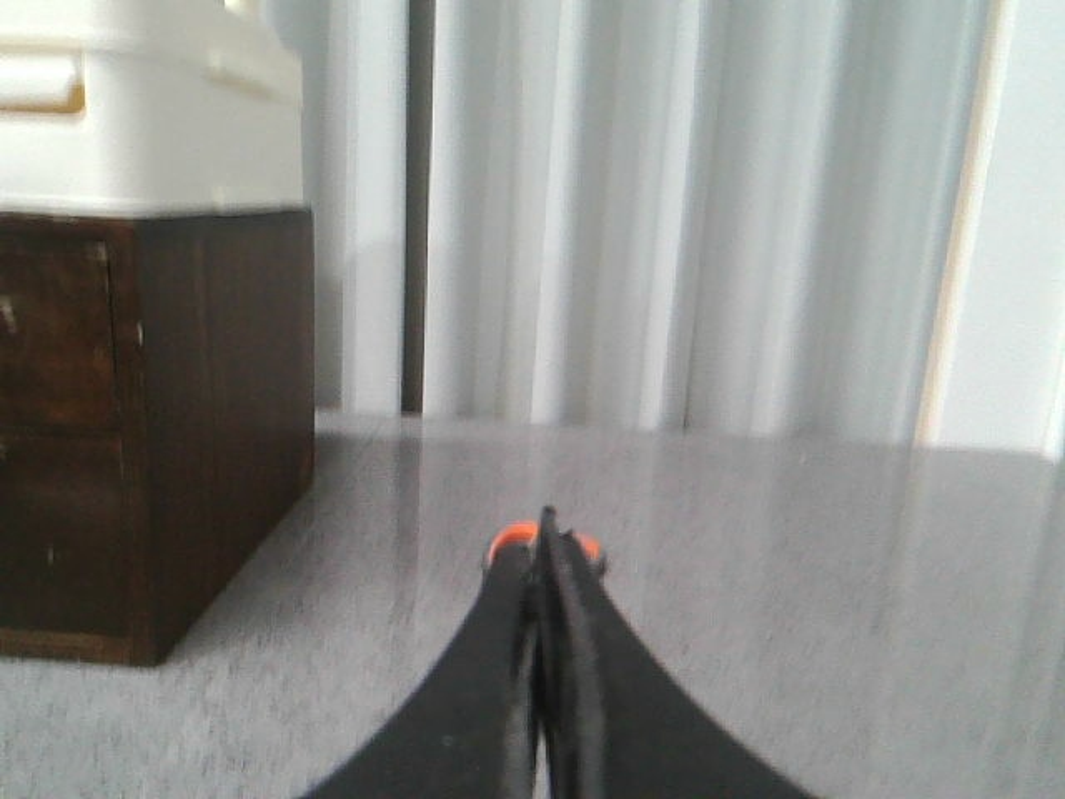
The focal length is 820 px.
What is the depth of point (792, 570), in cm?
54.2
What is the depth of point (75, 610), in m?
0.390
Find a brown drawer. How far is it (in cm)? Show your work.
Location: (57, 353)
Opposite edges: (58, 240), (58, 425)
Size in the image = 425 − 240 = 185 px
Actual size ≈ 8.2 cm
Distance = focal length × actual size / size in the image = 820 × 8.2 / 185 = 36.3 cm
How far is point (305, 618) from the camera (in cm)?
45.0
